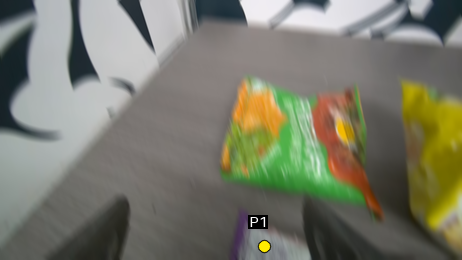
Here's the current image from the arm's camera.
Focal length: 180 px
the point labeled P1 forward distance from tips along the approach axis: 0.9 cm.
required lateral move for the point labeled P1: Right.
